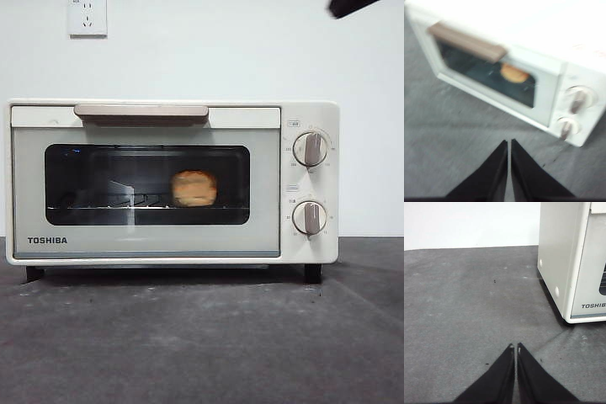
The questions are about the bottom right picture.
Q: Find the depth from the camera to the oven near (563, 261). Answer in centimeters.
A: 26.5
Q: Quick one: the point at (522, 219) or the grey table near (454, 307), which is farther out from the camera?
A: point at (522, 219)
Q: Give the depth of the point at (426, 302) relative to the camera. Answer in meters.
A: 0.397
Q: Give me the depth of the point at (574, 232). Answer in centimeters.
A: 22.1
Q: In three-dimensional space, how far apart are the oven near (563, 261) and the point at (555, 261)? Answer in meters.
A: 0.040
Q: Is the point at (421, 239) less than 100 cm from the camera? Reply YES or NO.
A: YES
